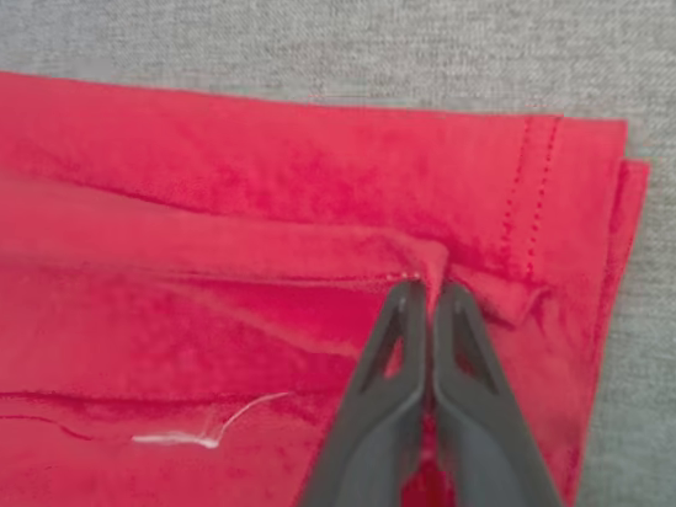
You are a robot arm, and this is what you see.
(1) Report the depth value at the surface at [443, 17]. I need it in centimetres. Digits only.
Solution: 12.8
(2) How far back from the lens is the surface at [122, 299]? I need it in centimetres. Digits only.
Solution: 16.9
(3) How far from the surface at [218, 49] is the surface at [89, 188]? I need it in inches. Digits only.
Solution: 2.0
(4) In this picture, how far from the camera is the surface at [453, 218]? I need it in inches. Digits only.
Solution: 4.7
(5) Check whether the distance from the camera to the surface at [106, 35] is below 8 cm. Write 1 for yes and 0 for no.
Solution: 0
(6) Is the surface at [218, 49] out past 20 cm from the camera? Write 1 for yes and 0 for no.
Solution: 0
